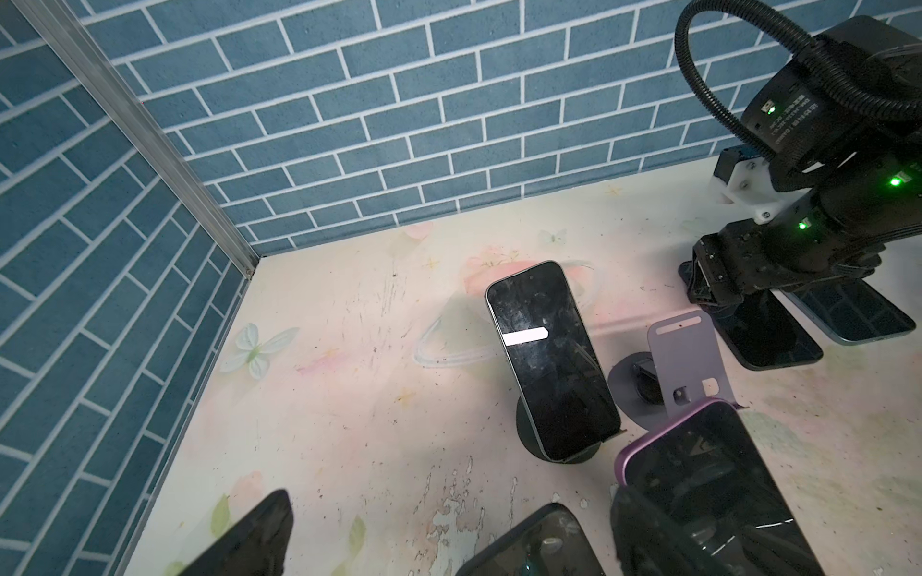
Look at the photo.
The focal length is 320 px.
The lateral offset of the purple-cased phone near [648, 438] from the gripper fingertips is 10.5 centimeters to the right.
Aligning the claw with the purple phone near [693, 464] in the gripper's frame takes 12.7 centimeters to the right and 5.0 centimeters down.
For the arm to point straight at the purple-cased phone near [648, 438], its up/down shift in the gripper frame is 4.0 centimeters down.
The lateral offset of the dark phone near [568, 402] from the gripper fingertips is 10.2 centimeters to the right.
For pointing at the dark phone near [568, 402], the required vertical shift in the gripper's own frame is down.
